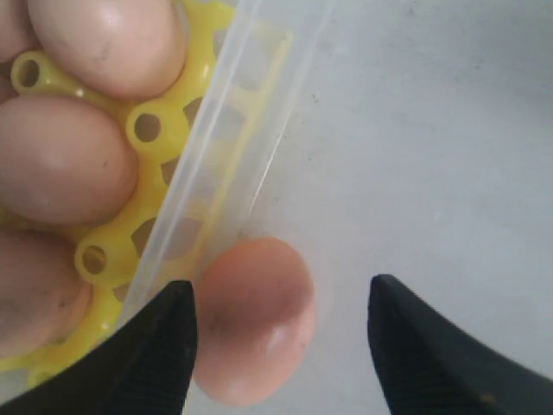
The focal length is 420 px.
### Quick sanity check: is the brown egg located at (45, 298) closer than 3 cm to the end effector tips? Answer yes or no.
No

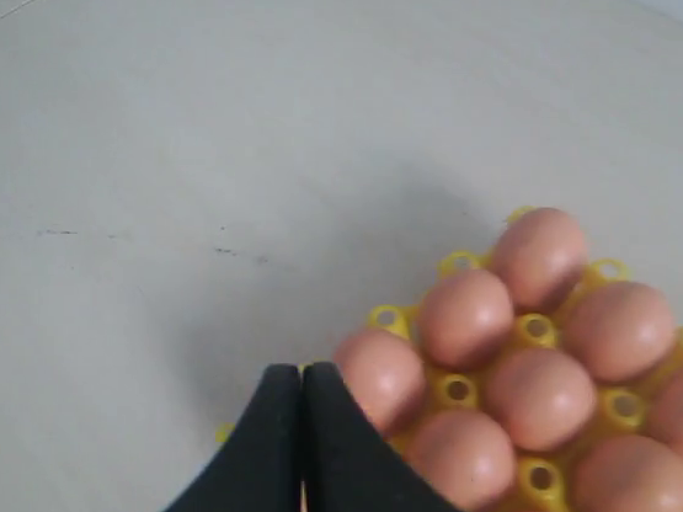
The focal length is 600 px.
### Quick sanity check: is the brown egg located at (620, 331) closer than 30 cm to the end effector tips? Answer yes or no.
Yes

